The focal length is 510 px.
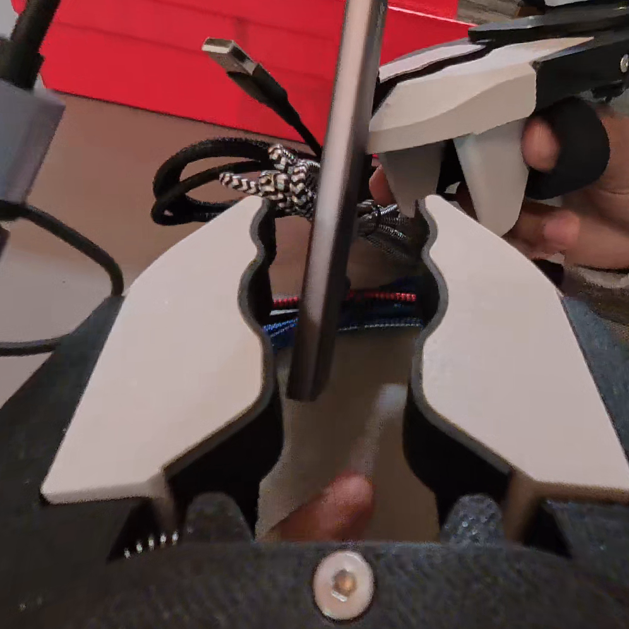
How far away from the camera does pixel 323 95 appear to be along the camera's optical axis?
30.4 cm

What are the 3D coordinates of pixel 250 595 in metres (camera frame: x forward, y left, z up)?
(0.055, 0.006, -0.026)

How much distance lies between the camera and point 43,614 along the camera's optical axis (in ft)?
0.182

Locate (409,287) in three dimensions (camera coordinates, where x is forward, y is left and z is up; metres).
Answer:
(0.251, -0.049, 0.015)

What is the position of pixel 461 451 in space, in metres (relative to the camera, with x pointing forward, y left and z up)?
(0.070, -0.020, -0.017)

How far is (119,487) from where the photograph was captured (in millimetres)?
69

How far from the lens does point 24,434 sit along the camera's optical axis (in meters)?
0.075

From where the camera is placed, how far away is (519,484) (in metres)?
0.065

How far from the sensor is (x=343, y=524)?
0.583 ft

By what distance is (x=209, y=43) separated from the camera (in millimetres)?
123

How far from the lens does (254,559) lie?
0.057 m

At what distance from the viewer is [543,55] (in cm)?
13.9
